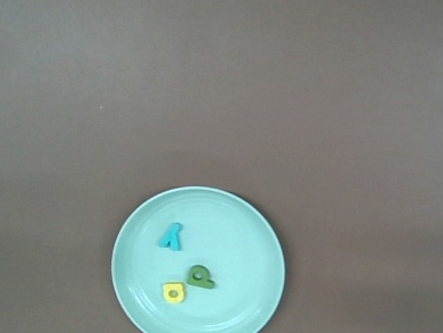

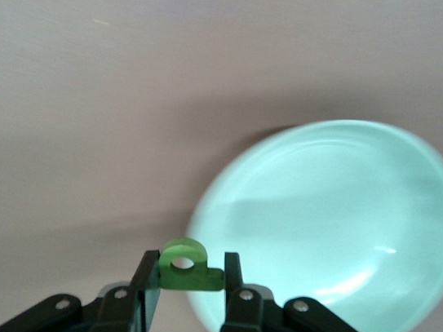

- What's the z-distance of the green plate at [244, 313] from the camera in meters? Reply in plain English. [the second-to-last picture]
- Measured from the camera, the green plate at [244, 313] is 0.517 meters away.
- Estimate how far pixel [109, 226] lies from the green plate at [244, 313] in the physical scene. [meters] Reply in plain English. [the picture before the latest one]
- The distance of the green plate at [244, 313] from pixel [109, 226] is about 0.192 meters.
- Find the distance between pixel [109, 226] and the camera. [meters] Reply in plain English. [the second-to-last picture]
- From where the picture was taken, pixel [109, 226] is about 0.537 meters away.
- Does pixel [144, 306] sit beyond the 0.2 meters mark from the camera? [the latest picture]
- nope
